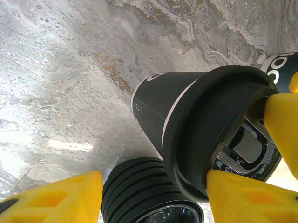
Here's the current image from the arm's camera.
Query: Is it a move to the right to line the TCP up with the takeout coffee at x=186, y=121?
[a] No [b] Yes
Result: b
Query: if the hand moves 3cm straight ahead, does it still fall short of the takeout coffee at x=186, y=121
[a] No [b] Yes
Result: a
